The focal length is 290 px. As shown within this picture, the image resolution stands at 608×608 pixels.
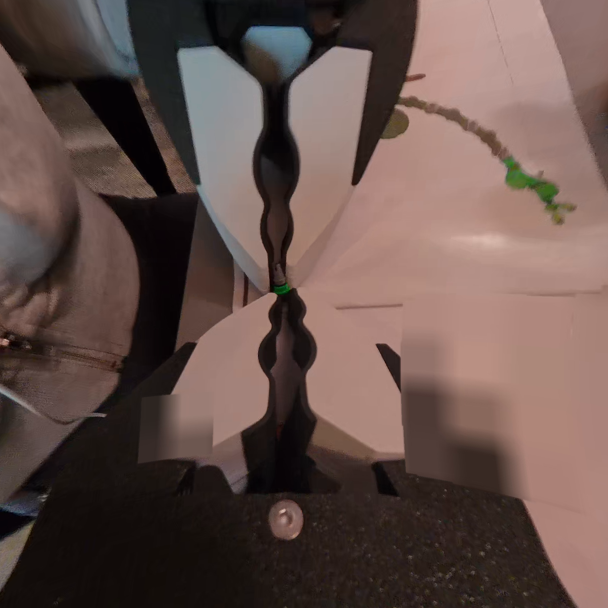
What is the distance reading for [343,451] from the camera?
0.210 ft

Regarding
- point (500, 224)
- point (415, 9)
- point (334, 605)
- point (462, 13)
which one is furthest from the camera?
point (462, 13)

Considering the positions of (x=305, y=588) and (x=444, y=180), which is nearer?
(x=305, y=588)

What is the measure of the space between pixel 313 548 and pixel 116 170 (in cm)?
141.9

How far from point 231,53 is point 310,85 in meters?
0.03

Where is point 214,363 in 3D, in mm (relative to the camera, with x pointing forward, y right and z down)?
(84, -27, 18)

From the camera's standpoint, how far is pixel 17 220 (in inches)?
4.99

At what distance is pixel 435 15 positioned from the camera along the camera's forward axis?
19.1 centimetres

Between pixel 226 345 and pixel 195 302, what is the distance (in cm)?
7.1

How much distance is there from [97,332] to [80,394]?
1.66 inches

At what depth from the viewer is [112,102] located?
0.32 metres

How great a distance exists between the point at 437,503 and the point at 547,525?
0.10 metres

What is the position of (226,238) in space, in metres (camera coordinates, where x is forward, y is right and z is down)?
(0.125, -0.034, -0.028)

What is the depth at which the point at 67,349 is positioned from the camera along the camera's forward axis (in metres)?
0.17

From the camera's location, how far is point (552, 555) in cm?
10.7

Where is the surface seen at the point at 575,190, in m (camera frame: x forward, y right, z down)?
(0.147, 0.126, -0.052)

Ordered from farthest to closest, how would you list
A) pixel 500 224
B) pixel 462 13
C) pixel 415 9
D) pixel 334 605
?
pixel 462 13
pixel 500 224
pixel 415 9
pixel 334 605

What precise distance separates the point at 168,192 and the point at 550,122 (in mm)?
471

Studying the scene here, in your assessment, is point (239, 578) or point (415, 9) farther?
point (415, 9)

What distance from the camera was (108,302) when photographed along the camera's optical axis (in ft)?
0.66

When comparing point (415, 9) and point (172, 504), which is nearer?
point (172, 504)

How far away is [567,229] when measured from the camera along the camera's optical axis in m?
0.14

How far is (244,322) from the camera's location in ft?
0.34
